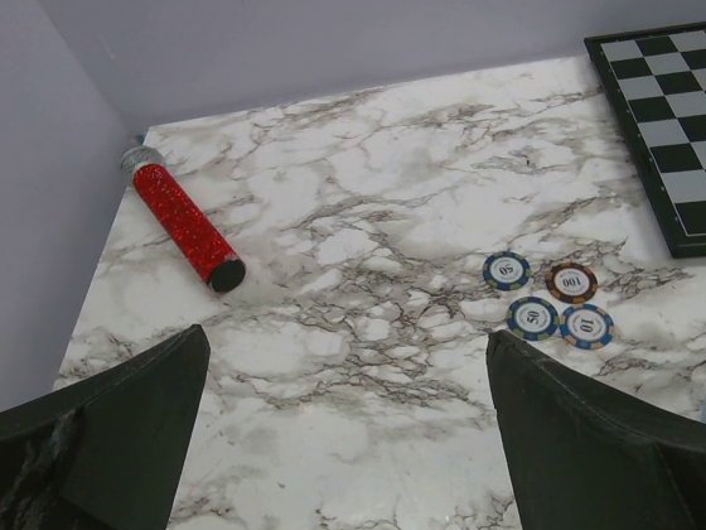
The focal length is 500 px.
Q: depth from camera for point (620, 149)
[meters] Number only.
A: 0.480
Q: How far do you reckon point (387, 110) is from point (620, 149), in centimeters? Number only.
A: 25.8
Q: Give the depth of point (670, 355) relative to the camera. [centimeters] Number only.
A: 34.9
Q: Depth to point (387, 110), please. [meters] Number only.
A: 0.589
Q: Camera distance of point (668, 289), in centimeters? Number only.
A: 38.0
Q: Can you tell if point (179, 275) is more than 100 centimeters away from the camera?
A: No.
